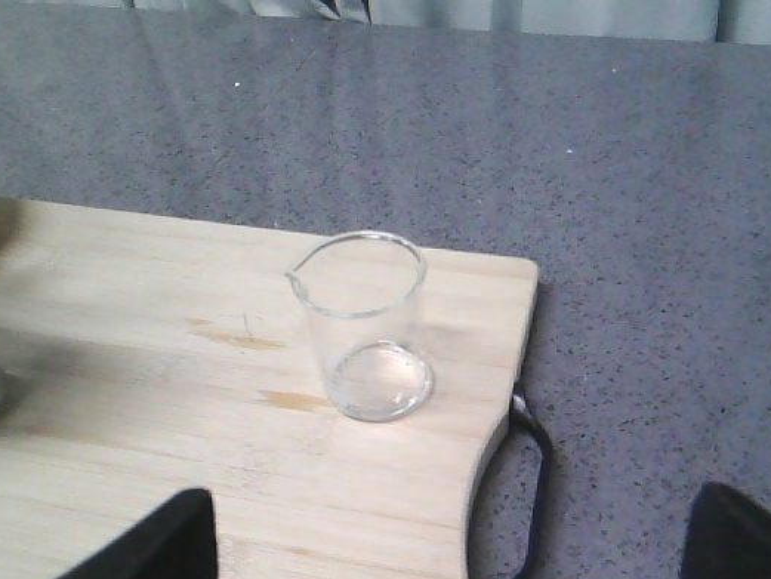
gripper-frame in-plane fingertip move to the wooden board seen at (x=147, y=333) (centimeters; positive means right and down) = [-14.2, 4.4]
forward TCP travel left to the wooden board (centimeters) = 21.7
